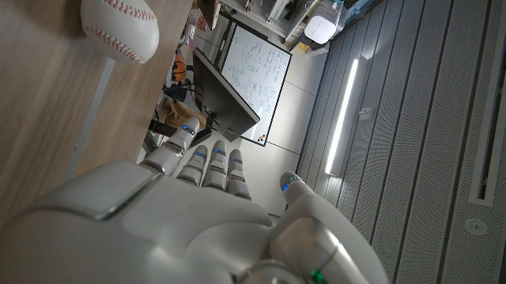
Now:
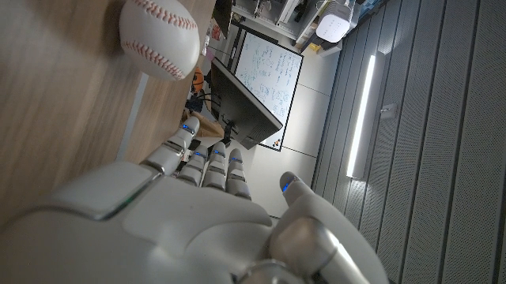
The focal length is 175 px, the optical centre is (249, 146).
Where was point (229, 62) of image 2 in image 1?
[218, 54]
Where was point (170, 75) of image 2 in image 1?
[128, 58]
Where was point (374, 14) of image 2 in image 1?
[360, 20]
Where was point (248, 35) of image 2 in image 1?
[238, 28]
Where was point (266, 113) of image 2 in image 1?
[244, 106]
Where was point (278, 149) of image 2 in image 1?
[263, 144]
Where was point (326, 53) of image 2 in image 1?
[314, 53]
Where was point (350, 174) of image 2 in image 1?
[328, 171]
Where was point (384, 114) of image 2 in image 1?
[362, 116]
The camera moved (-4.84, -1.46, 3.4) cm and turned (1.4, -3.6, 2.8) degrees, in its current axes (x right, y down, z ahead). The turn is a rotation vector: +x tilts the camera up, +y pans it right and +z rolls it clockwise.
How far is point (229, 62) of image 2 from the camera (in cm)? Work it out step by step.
In image 1: (218, 54)
Lens distortion: small, but non-square pixels can throw off triangulation
Depth by eye ≈ 204.2 cm
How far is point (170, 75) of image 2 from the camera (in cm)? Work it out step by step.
In image 1: (128, 58)
Lens distortion: small, but non-square pixels can throw off triangulation
Depth by eye ≈ 17.3 cm
